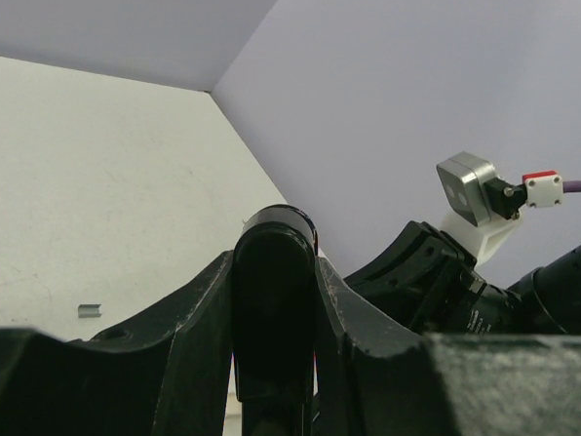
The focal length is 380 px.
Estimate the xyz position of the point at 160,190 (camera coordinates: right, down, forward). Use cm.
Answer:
(-21.8, -4.6, 64.1)

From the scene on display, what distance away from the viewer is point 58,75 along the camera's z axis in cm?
64.4

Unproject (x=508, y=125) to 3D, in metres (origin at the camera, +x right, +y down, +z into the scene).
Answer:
(0.396, -0.168, 0.694)

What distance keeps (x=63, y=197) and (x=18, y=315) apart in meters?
0.18

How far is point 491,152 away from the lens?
0.71 m

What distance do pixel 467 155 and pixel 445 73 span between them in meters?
0.55

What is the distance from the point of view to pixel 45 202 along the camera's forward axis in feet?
1.60

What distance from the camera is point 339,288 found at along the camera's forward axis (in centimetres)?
10.7

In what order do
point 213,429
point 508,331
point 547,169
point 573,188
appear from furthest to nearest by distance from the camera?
point 547,169 > point 508,331 > point 573,188 > point 213,429

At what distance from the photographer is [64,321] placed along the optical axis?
41.5cm

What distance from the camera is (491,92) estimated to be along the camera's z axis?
0.70 meters

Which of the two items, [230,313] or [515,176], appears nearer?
[230,313]

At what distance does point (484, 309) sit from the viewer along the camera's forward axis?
27.0cm

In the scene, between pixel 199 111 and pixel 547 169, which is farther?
pixel 199 111

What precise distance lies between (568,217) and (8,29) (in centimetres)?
96.6

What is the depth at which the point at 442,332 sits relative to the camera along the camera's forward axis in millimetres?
257

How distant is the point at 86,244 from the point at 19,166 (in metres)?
0.14

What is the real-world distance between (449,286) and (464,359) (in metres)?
0.24

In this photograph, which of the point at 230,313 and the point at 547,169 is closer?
the point at 230,313

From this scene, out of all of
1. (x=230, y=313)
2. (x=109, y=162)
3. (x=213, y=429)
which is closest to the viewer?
(x=213, y=429)

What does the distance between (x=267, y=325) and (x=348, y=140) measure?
762mm

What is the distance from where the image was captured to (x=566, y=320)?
0.25 metres

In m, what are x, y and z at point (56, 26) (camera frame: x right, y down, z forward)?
(-0.381, -0.310, 0.612)
